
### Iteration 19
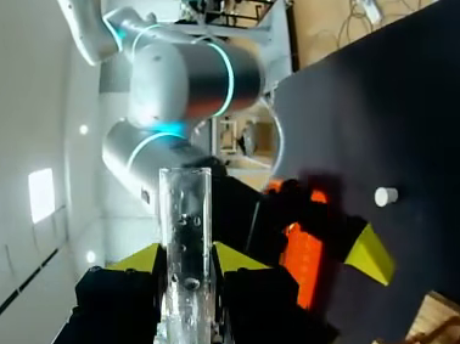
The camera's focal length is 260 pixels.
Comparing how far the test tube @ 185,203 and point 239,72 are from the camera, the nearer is the test tube @ 185,203.
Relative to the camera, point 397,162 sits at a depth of 27.6 cm.
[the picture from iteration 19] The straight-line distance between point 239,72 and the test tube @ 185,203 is 22.9 cm.
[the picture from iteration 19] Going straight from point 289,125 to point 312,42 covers 148.2 cm.

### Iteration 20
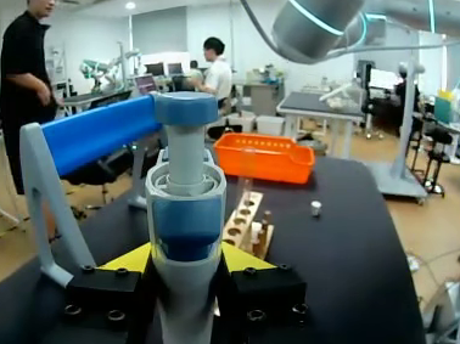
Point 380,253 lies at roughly 44.5 cm from the camera.
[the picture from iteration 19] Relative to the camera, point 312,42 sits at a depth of 169.3 cm.
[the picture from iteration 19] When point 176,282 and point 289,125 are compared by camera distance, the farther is point 289,125.
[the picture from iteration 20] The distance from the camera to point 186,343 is 12.1 cm.
